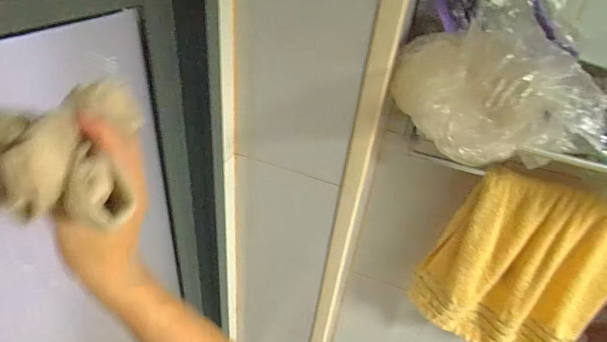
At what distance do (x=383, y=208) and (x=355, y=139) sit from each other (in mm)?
361

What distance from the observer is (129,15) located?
396 mm

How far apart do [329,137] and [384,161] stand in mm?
255

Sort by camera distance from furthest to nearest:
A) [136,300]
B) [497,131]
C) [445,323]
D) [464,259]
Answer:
[445,323], [464,259], [497,131], [136,300]

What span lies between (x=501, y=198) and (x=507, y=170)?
5.3cm

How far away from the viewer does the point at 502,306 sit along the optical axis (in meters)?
0.65

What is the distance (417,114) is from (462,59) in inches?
2.71

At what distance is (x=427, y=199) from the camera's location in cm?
69.9

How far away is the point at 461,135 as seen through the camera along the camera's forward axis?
38.6 cm

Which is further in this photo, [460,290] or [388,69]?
[460,290]

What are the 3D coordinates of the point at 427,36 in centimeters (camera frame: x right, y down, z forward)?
(15.3, -16.5, 46.3)

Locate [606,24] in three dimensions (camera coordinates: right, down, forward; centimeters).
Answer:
(49.3, -23.8, 62.2)

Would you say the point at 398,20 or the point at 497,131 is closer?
the point at 497,131

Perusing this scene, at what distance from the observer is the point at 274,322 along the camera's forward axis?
3.699ft

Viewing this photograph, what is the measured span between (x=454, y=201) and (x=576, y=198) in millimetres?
169

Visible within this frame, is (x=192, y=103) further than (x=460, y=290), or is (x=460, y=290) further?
(x=460, y=290)

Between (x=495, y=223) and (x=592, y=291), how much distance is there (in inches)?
7.13

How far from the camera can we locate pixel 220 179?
22.10 inches

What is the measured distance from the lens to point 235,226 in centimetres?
66.4

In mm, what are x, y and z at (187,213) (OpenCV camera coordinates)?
(-190, 69, 596)

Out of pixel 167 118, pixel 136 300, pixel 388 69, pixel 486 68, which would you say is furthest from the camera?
pixel 167 118

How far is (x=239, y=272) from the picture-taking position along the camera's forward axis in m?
0.74

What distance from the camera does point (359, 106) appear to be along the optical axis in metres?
0.47
